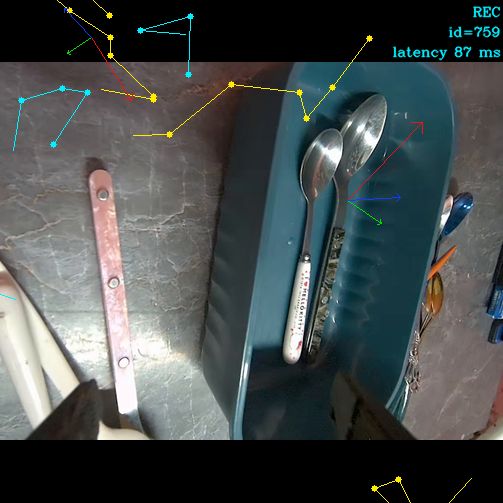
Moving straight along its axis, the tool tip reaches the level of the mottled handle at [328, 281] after fifteen centimetres.
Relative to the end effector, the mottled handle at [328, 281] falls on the right.
